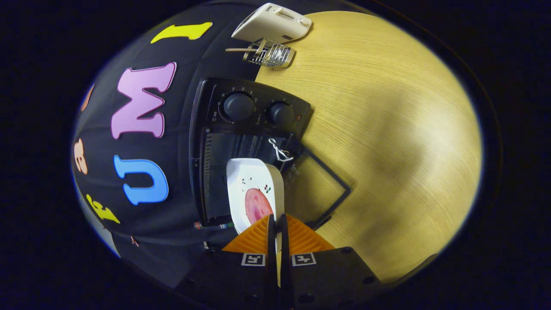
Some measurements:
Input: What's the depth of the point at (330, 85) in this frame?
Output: 20.2 cm
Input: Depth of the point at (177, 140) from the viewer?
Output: 47.5 cm
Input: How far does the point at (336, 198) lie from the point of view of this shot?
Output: 19.3 cm
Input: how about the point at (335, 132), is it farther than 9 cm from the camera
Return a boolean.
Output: True
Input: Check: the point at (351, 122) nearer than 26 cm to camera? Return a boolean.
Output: True
